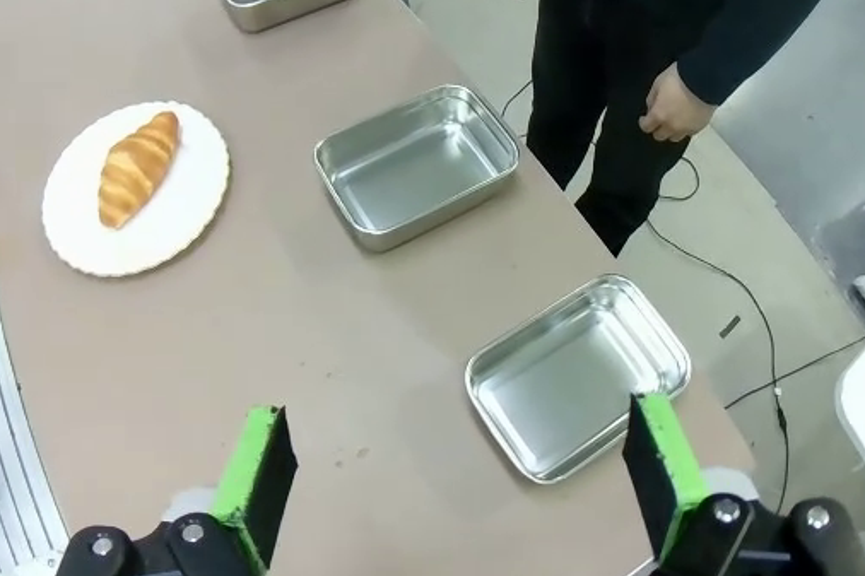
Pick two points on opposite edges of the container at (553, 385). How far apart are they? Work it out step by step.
Physical size ≈ 18.3 cm
Edges: (494, 435), (661, 316)
Size in the image = √((661 − 494)² + (435 − 316)²) = 205 px
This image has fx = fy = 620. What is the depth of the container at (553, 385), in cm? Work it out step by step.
Distance from the camera = focal length × physical size ÷ size in the image = 620 × 18.3 ÷ 205 = 55.3 cm
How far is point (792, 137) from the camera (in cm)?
186.8
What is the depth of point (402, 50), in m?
0.741
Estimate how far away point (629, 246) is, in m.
1.648
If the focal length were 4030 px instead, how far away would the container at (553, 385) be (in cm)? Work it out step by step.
Distance from the camera = focal length × physical size ÷ size in the image = 4030 × 18.3 ÷ 205 = 359.8 cm
